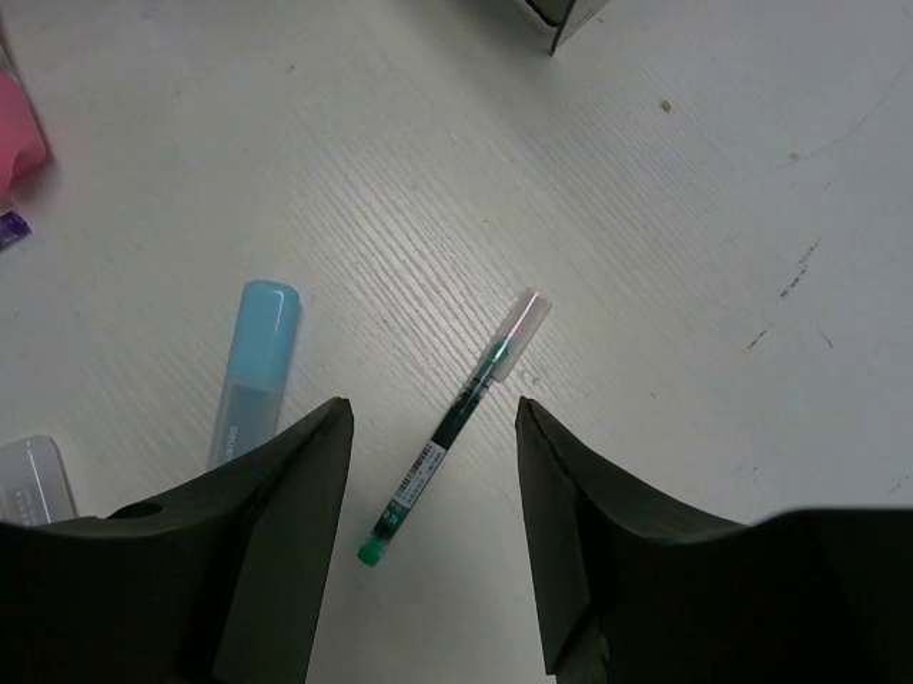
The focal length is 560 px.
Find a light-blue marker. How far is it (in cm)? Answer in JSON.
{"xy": [257, 372], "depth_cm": 23.1}
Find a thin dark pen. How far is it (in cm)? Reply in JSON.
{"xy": [452, 425], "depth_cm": 24.8}
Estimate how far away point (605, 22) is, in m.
0.285
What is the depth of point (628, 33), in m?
0.286
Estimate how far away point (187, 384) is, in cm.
24.3
